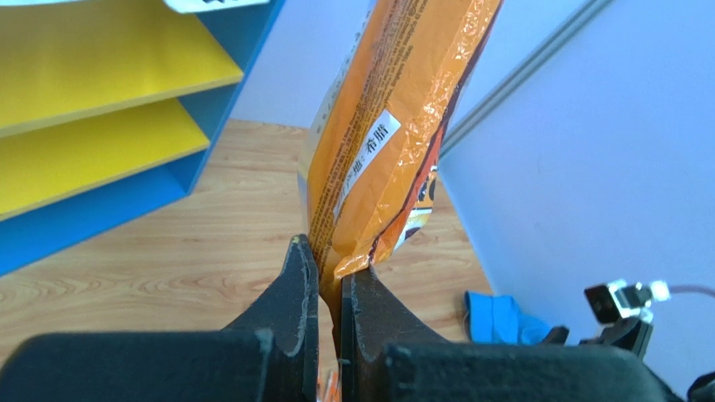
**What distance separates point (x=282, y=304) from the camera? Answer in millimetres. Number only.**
87

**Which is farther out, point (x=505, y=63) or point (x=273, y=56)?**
point (x=505, y=63)

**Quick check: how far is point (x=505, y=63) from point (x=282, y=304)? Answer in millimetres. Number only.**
994

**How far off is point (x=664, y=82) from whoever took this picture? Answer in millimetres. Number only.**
776

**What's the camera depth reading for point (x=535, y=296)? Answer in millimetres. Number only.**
958

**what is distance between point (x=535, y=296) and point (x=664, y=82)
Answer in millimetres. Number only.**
476

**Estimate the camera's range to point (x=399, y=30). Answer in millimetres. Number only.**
104

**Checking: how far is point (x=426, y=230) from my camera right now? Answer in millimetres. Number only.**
963

